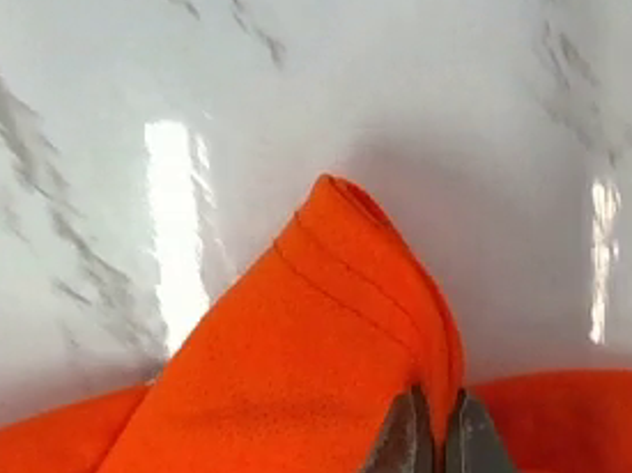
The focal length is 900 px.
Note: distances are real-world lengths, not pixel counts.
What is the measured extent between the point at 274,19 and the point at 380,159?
0.03 m

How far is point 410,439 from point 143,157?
0.259 ft

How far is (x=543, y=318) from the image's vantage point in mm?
164

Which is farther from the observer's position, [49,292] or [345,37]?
[49,292]

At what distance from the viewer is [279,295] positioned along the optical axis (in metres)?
0.16

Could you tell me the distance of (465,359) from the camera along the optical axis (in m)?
0.17

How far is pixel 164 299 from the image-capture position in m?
0.18

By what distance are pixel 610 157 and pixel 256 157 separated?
63 mm

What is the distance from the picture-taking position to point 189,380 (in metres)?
0.17

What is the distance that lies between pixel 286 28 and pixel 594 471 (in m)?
0.10

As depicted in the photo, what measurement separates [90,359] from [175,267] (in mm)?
27

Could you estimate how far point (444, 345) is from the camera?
15.6cm

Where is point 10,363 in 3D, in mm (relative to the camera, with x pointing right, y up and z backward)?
(-59, -26, -187)

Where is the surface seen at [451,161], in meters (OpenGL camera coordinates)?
(0.025, 0.013, -0.161)

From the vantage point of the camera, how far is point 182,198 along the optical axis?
0.17 metres

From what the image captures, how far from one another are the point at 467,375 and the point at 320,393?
2.9 centimetres

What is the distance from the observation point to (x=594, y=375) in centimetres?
16.1

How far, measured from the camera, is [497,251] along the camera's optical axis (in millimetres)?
163

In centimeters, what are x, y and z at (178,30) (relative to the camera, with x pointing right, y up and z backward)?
(-2.3, 3.6, -16.4)
